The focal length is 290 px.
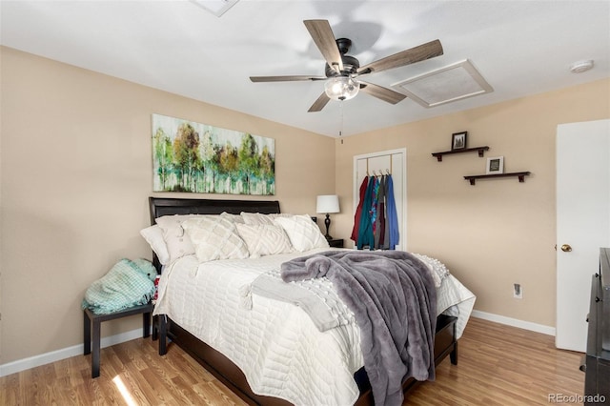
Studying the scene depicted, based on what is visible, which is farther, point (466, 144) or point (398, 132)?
point (398, 132)

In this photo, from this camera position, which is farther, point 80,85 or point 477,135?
point 477,135

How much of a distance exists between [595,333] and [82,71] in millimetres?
3662

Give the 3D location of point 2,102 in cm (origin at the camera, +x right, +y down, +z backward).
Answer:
(-226, -75, -219)

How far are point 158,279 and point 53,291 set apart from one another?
2.52ft

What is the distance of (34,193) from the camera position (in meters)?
2.30

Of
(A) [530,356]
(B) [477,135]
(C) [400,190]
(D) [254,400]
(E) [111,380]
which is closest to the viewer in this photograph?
(D) [254,400]

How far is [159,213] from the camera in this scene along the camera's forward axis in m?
2.87

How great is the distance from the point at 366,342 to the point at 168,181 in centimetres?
251

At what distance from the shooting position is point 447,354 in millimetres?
2178

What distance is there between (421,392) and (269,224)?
1.93 metres

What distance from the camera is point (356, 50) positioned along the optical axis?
2215mm

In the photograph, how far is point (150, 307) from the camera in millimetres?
2475

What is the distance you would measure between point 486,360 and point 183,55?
3477mm

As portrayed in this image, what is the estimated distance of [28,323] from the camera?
2270 mm

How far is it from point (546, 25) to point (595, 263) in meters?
2.03

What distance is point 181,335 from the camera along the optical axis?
95.9 inches

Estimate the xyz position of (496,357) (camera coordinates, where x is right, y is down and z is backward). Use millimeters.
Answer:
(1600, 1297, -2453)

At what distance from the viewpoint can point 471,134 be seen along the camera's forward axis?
354 centimetres

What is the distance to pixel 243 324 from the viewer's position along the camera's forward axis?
1.72 meters

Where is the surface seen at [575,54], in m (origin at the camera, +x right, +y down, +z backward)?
(2.13, -1.17, -2.31)

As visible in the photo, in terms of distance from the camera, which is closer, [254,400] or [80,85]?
[254,400]

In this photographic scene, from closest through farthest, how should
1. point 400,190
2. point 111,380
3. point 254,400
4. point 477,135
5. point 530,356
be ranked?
1. point 254,400
2. point 111,380
3. point 530,356
4. point 477,135
5. point 400,190
